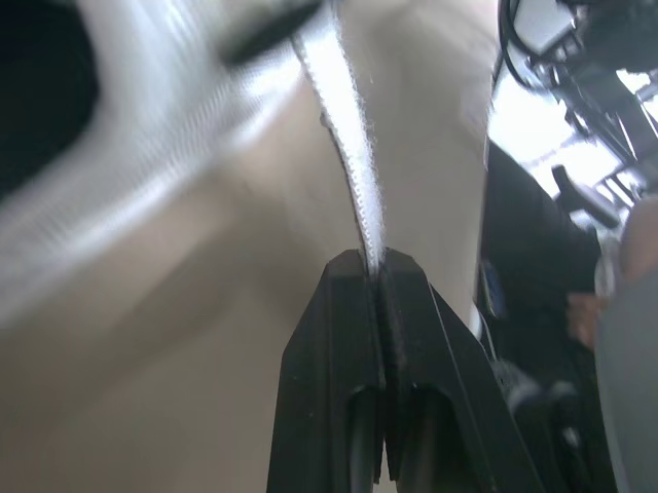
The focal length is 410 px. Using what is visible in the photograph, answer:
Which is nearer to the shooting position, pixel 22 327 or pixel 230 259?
pixel 22 327

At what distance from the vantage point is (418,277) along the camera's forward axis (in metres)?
0.075

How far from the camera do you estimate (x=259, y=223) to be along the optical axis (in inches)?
4.61

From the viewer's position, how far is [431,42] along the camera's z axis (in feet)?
0.913

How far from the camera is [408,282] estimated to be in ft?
0.241

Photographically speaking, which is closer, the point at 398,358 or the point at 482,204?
the point at 398,358

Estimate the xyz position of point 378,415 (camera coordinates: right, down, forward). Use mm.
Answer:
(7, 26, 60)

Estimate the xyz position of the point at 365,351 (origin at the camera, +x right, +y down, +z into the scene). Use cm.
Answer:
(0.5, 1.7, 6.2)

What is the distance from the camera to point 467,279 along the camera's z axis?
16.3cm

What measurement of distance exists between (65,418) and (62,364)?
1.0 centimetres

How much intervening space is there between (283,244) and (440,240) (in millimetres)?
74

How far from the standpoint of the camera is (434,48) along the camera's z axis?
0.277 m

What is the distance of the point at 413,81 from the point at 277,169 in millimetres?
139

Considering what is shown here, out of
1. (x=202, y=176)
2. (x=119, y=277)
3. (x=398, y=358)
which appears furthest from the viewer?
(x=202, y=176)

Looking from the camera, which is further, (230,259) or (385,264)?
(230,259)

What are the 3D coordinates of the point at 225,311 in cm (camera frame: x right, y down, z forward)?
(-2.6, 1.7, 9.7)

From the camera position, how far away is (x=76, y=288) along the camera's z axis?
83mm

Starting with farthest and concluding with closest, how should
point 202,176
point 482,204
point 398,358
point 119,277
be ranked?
point 482,204
point 202,176
point 119,277
point 398,358

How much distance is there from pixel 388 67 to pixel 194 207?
0.528ft

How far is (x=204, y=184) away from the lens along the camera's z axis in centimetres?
11.1

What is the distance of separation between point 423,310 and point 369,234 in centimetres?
2.0

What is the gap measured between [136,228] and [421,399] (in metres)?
0.075

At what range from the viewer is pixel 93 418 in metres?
0.073
